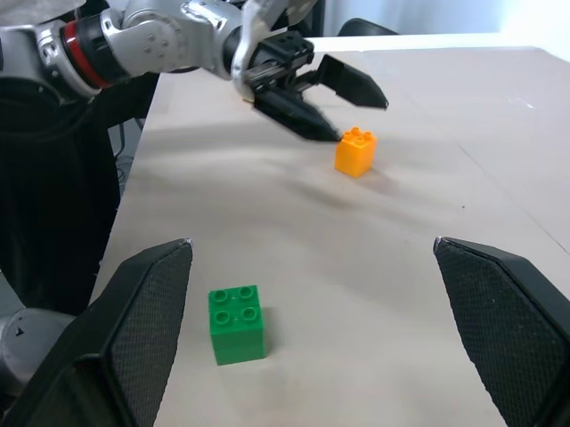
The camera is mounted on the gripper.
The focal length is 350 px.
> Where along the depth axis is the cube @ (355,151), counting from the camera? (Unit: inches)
around 13.6 in
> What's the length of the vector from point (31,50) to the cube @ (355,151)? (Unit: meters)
around 0.290 m
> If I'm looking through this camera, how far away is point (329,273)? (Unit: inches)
around 10.4 in
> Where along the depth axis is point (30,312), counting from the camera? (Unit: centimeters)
around 37.5 cm
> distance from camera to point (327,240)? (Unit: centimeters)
around 29.2 cm
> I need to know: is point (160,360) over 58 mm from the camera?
yes
